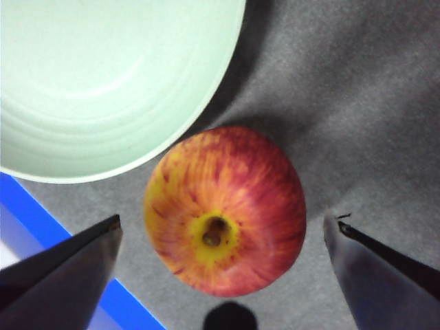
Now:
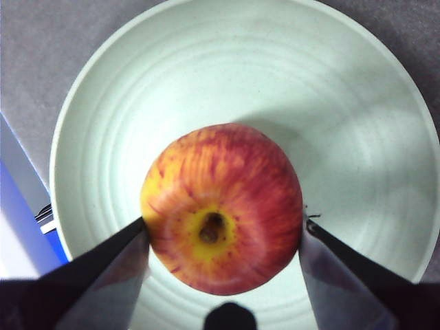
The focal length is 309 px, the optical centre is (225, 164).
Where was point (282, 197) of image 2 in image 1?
moved
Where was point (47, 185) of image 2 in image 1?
out of view
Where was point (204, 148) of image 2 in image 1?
moved
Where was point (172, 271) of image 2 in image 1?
moved
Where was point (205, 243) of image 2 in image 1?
moved
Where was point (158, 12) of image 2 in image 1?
out of view
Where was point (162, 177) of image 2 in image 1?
moved
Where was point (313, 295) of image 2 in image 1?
on the gripper
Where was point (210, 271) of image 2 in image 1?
moved
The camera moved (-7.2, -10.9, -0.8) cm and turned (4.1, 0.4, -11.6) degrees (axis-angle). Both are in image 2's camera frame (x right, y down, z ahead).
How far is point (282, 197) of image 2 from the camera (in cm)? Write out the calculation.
In image 1: it moved, so can't triangulate
Depth ≈ 10.9 cm
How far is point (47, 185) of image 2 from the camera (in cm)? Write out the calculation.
In image 1: out of view, so can't triangulate
Depth ≈ 20.5 cm
